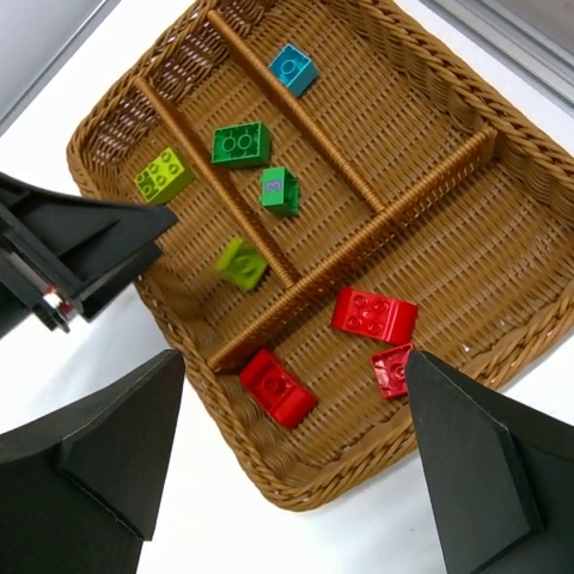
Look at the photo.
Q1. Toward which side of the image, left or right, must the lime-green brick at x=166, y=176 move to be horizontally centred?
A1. right

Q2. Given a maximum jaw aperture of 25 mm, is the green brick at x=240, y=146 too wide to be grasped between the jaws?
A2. yes

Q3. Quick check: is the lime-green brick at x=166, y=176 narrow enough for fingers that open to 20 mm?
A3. no

